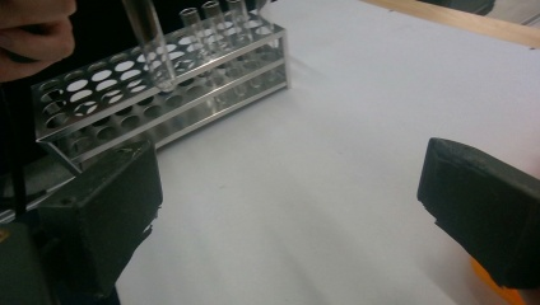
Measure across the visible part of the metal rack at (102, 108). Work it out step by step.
Actual span ≈ 24.1 cm
Edges: (37, 138), (286, 43)
Span in the image = √((286 - 37)² + (138 - 43)²) = 267 px
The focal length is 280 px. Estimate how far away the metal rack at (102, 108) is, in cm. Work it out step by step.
Distance = focal length · actual span / span in the image = 280 · 24.1 / 267 = 25.3 cm
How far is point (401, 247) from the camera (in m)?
0.192
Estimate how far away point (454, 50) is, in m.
0.347
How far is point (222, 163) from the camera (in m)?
0.268
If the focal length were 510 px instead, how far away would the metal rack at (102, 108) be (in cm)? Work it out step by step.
Distance = focal length · actual span / span in the image = 510 · 24.1 / 267 = 46.0 cm
